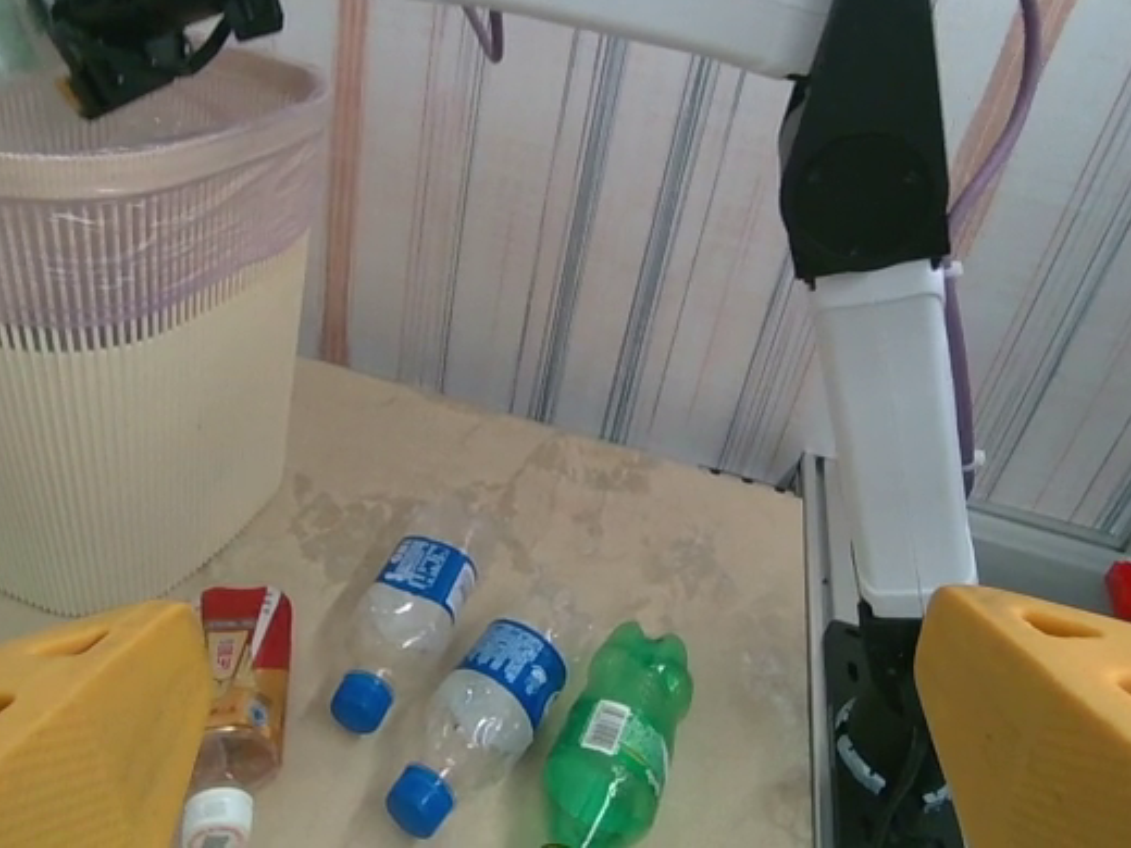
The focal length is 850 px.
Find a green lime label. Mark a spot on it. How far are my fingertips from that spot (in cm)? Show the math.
Where the fingertips would meet: pixel (555, 630), depth ≈ 9.4 cm
Green lime label: pixel (616, 733), depth ≈ 43.1 cm
Ahead = object depth - fingertip depth = 43.1 - 9.4 = 33.7 cm
Right of the fingertips ≈ 3.4 cm
Down from the fingertips ≈ 17.7 cm
Total distance = √(ahead² + right² + down²) = √(33.7² + 3.4² + 17.7²) = 38.2 cm
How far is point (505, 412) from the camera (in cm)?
85.5
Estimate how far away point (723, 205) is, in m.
0.715
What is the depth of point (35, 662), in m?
0.076
